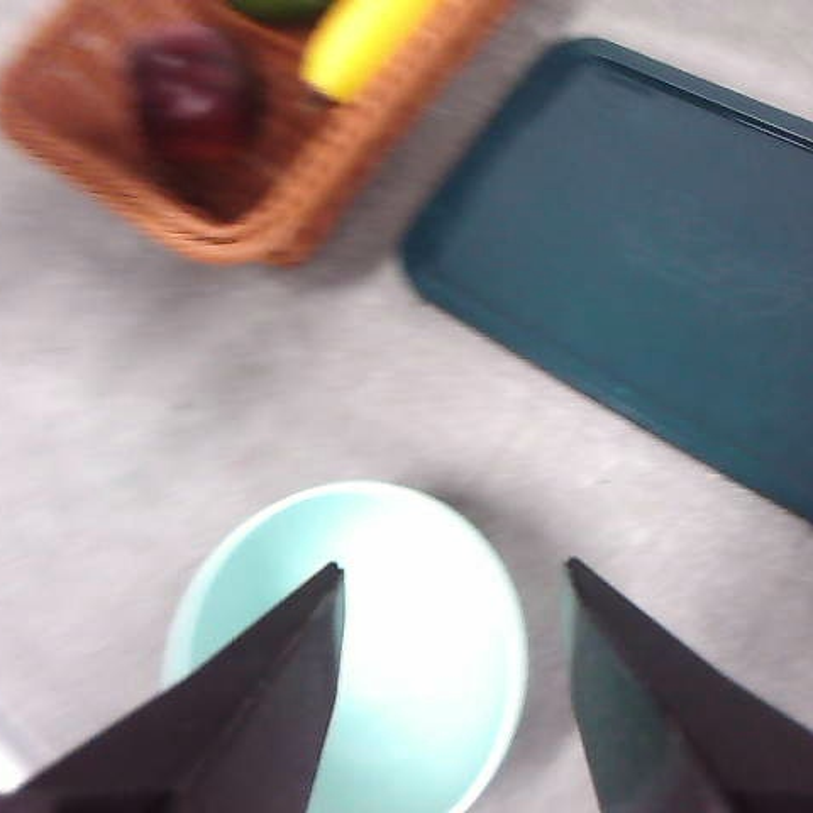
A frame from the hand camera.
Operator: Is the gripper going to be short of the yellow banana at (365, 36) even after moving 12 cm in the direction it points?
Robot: Yes.
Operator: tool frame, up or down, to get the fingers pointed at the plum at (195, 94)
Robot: Up.
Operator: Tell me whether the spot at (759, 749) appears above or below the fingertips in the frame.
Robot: Below.
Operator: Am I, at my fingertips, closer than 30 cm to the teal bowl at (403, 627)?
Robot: Yes.
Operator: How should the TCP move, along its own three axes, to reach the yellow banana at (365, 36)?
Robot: 3.9 cm to the left, 10.2 cm up and 28.6 cm forward.
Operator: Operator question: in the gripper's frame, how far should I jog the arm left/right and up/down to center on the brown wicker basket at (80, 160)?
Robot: 16.6 cm to the left and 5.0 cm up.
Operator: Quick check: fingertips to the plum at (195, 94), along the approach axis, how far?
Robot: 27.4 cm.
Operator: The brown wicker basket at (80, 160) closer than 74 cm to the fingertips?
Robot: Yes.
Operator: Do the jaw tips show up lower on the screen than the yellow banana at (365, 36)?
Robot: Yes.
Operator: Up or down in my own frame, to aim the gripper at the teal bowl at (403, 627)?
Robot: Down.
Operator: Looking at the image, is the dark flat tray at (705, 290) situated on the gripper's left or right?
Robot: Right.
